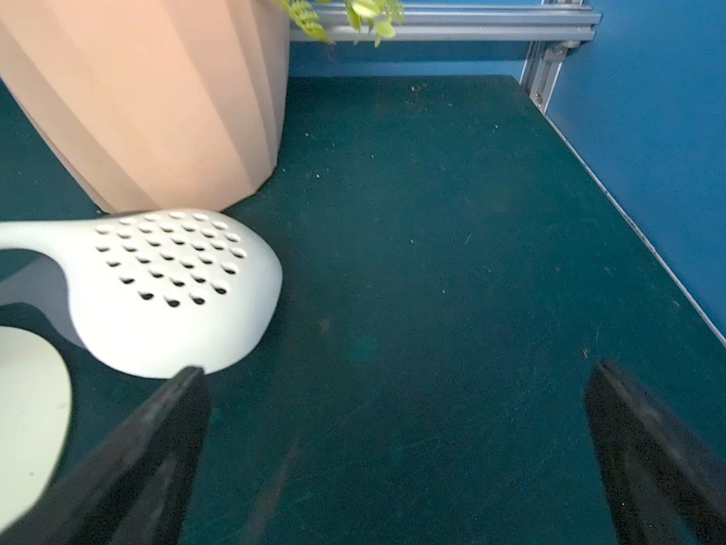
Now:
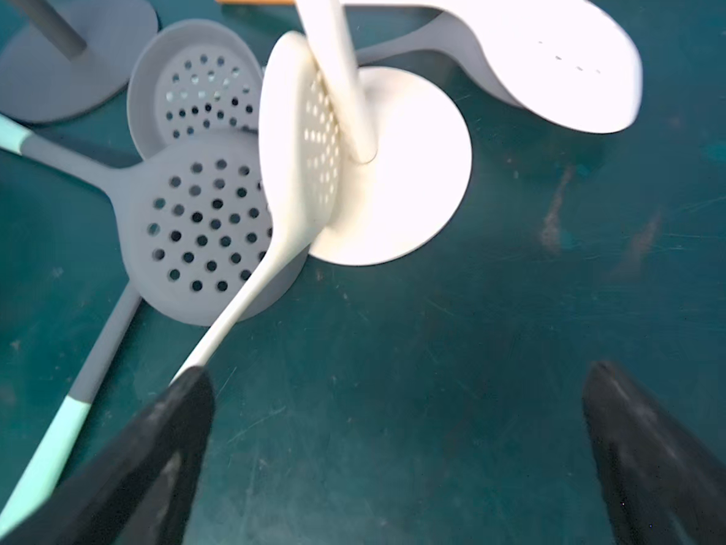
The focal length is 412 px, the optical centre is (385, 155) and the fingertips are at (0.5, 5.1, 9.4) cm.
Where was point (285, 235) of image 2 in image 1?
out of view
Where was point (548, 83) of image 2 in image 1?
[129, 329]
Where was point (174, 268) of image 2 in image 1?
out of view
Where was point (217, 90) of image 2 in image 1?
out of view
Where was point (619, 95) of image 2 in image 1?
[234, 320]
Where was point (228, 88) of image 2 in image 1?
out of view
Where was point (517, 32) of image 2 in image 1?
[109, 270]
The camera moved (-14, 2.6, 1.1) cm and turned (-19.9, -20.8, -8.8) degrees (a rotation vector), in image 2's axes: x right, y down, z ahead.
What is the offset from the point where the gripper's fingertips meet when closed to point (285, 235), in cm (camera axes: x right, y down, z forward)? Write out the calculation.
Same point in image 1: out of view, so can't triangulate
Depth ~ 19.1 cm
Right of the camera ~ -4.6 cm
Down from the camera ~ 3.5 cm
From the fingertips = (right, down, depth) - fingertips = (-4.6, 3.5, 19.1) - (0.5, 5.1, 9.4) = (-5.1, -1.6, 9.7) cm
Would closing now pinch that exact spot? no
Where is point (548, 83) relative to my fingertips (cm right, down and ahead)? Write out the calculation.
Same point in image 1: (129, 329)
Lens distortion: small
Without the rotation = (129, 329) rotated by (19.9, 20.8, 8.8) degrees = (305, 141)
Parallax in x = 305 - 548 = -243 px
Pixels from centre = 305 - 385 = -80 px
Depth = (focal length * move right - pixels from centre * move ahead) / parallax = (412 * (-14) - (-80) * 1.1) / (-243) = (-5768 - (-88)) / (-243) = -5680 / (-243) = 23.4 cm
Right of the camera ~ 9.2 cm
Down from the camera ~ -3.8 cm
From the fingertips = (right, down, depth) - fingertips = (9.2, -3.8, 23.4) - (0.5, 5.1, 9.4) = (8.7, -8.9, 14.0) cm
Would closing now pinch that exact spot? no
